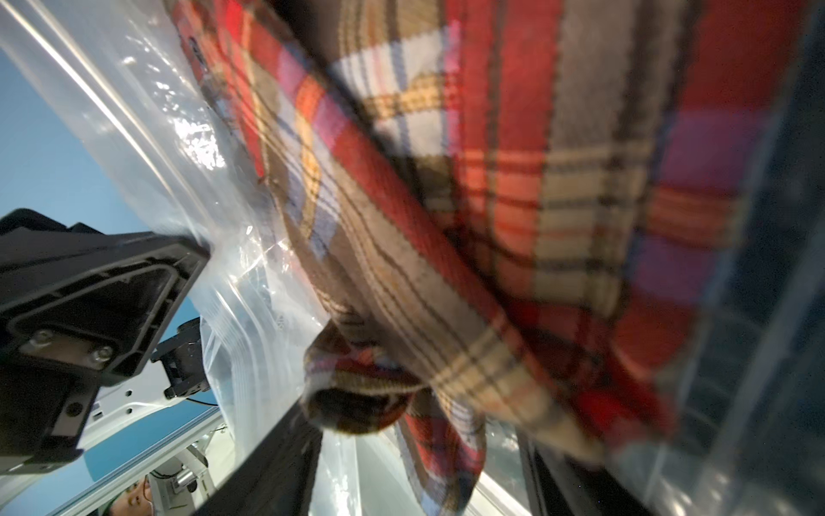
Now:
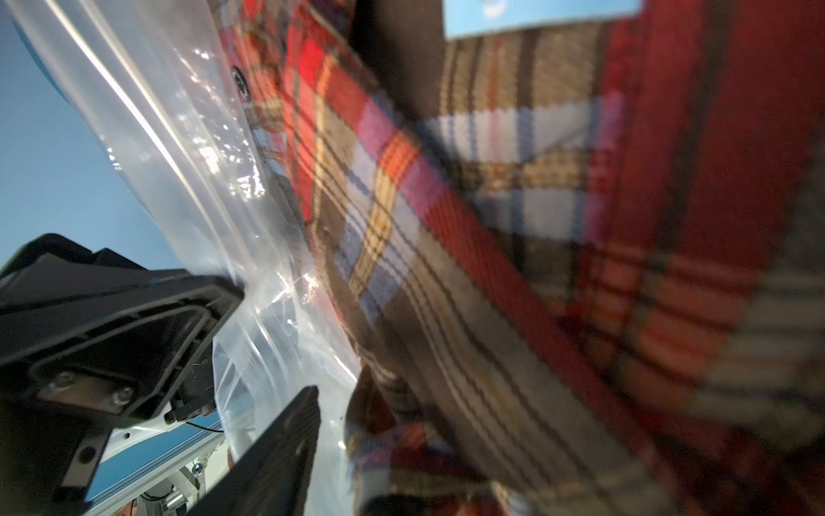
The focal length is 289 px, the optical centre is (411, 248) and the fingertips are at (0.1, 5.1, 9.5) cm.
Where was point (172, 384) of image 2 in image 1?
[149, 342]
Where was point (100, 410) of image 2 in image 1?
[82, 366]
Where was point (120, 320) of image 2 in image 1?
[90, 279]
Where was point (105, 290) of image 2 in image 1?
[74, 252]
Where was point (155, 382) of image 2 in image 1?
[133, 341]
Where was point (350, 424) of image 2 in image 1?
[309, 349]
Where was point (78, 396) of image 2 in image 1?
[59, 353]
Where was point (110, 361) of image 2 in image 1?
[88, 322]
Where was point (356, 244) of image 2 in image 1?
[300, 190]
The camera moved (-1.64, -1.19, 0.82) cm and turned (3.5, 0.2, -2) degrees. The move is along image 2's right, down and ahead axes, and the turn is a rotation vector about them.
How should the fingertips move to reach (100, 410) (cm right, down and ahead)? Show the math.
Same point in image 1: (82, 366)
Lens distortion: small
Corrected for the turn = (82, 366) rotated by (-3.5, -0.2, 2) degrees = (67, 376)
Parallax in y = 376 − 410 = -34 px
Pixels from centre = 376 − 248 = 128 px
Depth = (focal length × move down − pixels from centre × move ahead) ÷ parallax = (289 × (-1.19) − 128 × 0.82) ÷ (-34) = (-343.91 − 104.96) ÷ (-34) = -448.87 ÷ (-34) = 13.2 cm
Right of the camera ≈ -14.2 cm
Down from the camera ≈ 6.9 cm
From the fingertips = (right, down, depth) − fingertips = (-14.2, 6.9, 13.2) − (0.1, 5.1, 9.5) = (-14.3, 1.8, 3.7) cm
Between the fingers? no
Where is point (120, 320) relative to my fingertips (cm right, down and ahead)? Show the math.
Same point in image 1: (90, 279)
Lens distortion: small, but non-square pixels can throw off triangulation
Estimated depth ≈ 11.4 cm
Right of the camera = (x − centre x) × depth ÷ focal length = (120 − 411) × 11.4 ÷ 289 = -11.5 cm
Down from the camera = (y − centre y) × depth ÷ focal length = (320 − 248) × 11.4 ÷ 289 = 2.8 cm
From the fingertips = (right, down, depth) − fingertips = (-11.5, 2.8, 11.4) − (0.1, 5.1, 9.5) = (-11.6, -2.3, 1.9) cm
Between the fingers? no
